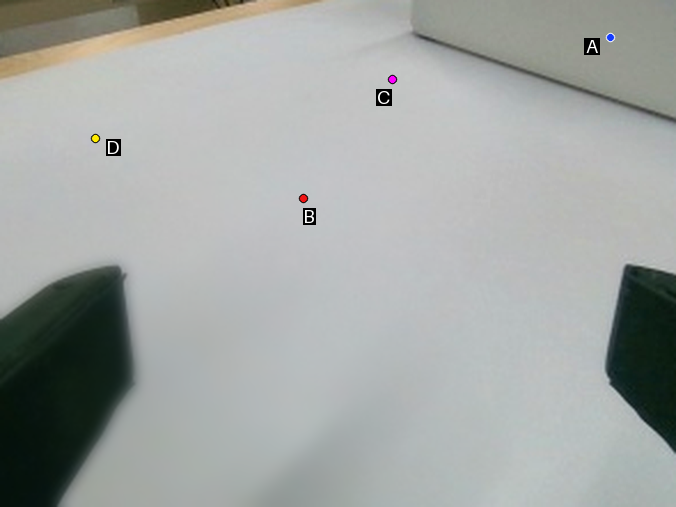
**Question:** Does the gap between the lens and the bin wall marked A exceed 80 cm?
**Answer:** nope

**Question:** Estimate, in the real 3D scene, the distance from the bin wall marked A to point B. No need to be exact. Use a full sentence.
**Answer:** From the bin wall marked A to point B it is 25 cm.

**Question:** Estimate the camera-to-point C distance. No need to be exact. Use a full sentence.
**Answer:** Looking through the camera, point C is about 38 cm away.

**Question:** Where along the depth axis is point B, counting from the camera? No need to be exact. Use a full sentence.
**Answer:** The range from the camera to point B is 26 cm.

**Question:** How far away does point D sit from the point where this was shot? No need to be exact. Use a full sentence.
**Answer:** Point D is at a depth of 29 cm.

